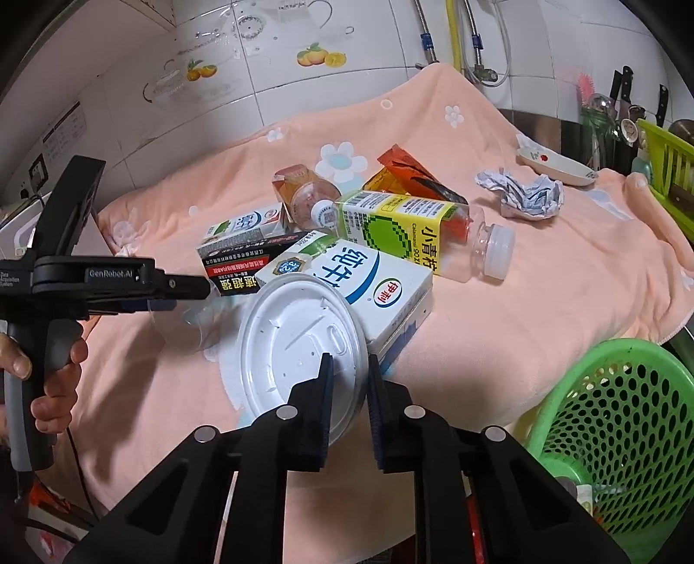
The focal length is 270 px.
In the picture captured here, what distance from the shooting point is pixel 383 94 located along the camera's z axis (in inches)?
17.67

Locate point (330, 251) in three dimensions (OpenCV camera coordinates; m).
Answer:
(-0.011, -0.030, 0.187)

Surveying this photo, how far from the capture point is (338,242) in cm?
19.3

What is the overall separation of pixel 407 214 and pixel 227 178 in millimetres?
422

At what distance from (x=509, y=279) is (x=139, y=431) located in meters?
0.322

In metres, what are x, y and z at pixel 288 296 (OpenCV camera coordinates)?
(-0.032, 0.001, 0.147)

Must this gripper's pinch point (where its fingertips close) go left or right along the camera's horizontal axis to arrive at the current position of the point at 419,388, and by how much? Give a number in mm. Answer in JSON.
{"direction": "right", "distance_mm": 41}

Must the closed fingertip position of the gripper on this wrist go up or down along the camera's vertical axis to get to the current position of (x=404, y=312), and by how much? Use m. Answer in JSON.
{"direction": "up", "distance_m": 0.027}

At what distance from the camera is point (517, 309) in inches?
6.56

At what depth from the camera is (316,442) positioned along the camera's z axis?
0.069 metres

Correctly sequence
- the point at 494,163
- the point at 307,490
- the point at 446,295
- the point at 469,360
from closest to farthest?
the point at 307,490
the point at 469,360
the point at 446,295
the point at 494,163

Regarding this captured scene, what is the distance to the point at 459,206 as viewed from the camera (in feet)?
0.617

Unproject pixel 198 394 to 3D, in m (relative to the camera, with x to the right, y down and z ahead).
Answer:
(-0.110, 0.073, 0.165)

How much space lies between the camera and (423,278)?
0.150 m

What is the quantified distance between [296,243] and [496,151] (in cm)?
44.6

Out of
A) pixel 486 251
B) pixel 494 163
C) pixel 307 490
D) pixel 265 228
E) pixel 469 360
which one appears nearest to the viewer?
pixel 307 490

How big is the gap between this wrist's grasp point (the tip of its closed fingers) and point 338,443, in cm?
4.4

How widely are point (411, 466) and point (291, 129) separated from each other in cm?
54.4

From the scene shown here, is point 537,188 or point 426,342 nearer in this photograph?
point 426,342

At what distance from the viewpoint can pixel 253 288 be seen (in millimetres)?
245

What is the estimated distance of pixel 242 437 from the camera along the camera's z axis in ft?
0.220

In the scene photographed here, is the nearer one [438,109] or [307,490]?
[307,490]

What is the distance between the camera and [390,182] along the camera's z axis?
23.5 cm

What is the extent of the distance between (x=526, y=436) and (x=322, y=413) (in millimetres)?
158

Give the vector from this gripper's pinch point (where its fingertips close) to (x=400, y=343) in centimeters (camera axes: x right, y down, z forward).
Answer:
(3.2, -0.7, 2.8)

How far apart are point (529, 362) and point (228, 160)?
55.6cm
